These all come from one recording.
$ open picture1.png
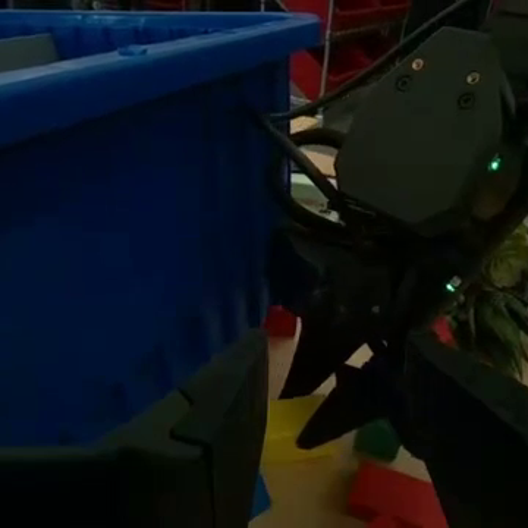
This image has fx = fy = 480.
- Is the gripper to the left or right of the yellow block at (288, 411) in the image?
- right
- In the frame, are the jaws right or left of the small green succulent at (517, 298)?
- left
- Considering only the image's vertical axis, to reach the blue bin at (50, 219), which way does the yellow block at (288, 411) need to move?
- up
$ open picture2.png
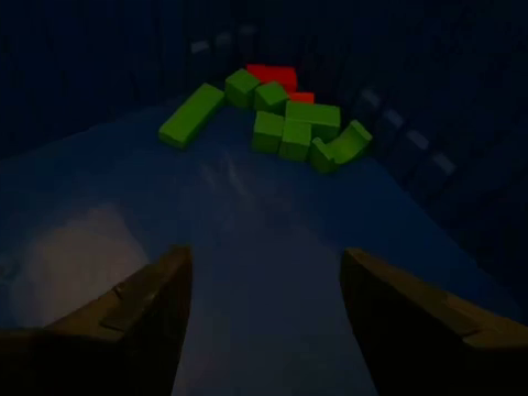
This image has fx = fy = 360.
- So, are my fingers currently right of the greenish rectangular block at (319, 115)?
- nope
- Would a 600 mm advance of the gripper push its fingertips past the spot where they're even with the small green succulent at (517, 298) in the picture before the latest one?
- yep
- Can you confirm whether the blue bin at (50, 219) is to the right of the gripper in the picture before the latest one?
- nope
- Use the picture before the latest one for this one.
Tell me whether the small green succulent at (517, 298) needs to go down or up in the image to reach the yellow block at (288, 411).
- down
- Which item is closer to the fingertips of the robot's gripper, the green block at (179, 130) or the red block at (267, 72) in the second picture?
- the green block
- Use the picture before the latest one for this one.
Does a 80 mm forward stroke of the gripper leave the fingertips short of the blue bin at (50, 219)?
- nope
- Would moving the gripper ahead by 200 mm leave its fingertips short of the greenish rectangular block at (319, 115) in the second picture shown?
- yep
